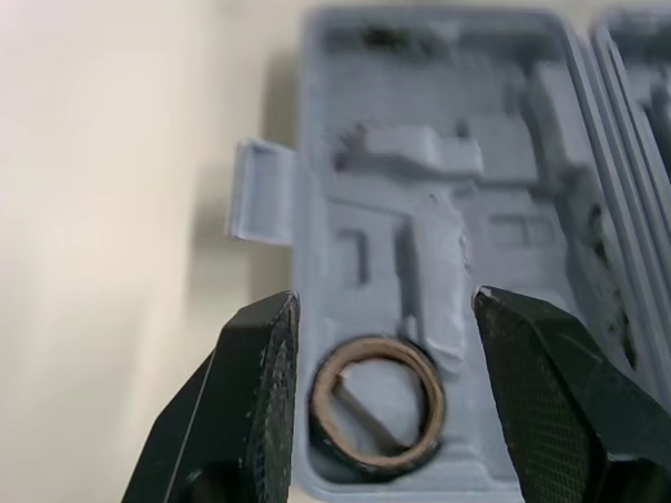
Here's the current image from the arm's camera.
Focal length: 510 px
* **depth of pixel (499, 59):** 22.7 cm
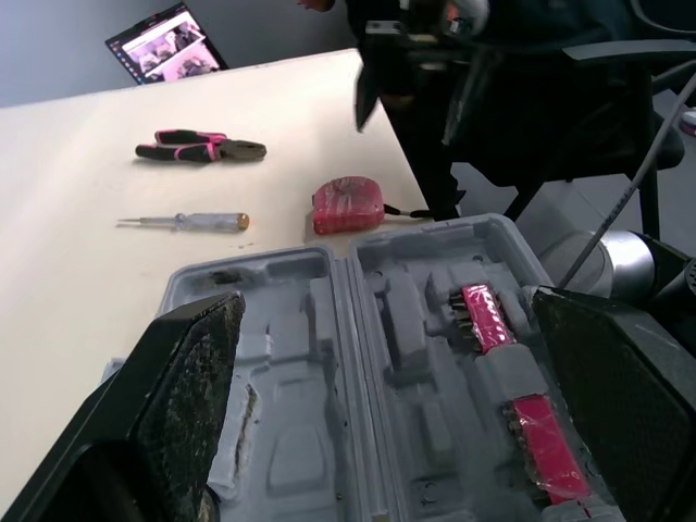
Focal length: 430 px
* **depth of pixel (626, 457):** 6.9 cm
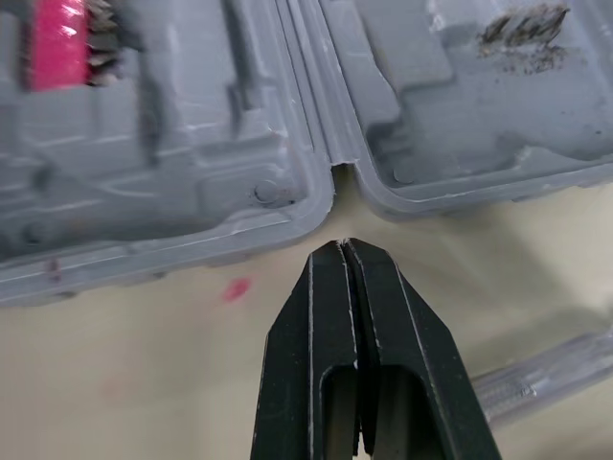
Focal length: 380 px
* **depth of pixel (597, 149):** 13.3 cm
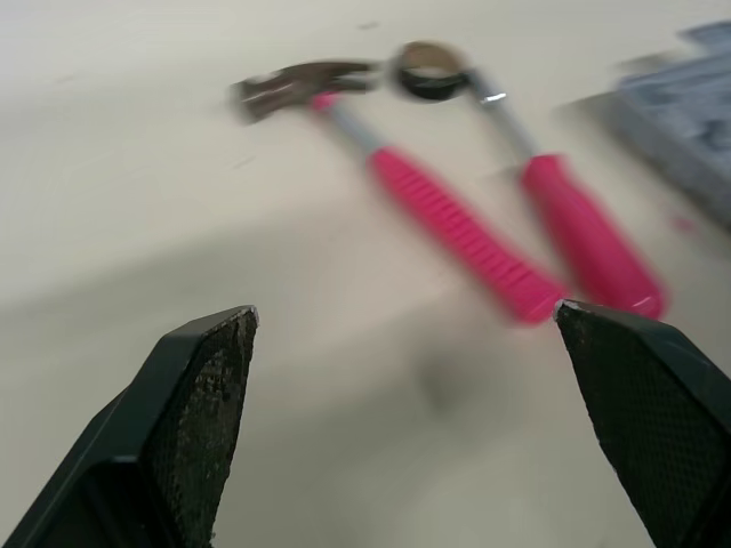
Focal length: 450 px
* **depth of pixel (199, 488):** 6.8 cm
